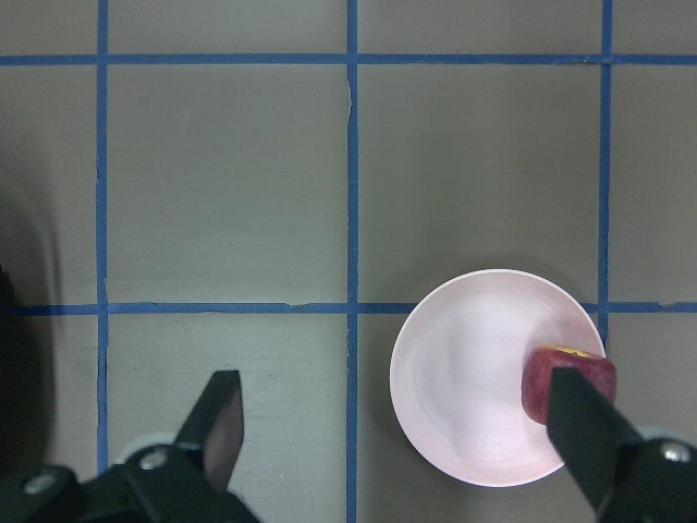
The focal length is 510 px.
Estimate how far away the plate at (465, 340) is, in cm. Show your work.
Physical size ≈ 19.4 cm
Edges: (451, 475), (528, 273)
Size in pixels = √((528 - 451)² + (475 - 273)²) = 216 px
Distance = focal length · physical size / size in pixels = 510 · 19.4 / 216 = 45.8 cm
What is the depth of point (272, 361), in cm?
48.3
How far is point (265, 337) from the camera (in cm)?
48.3
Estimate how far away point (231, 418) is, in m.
0.131
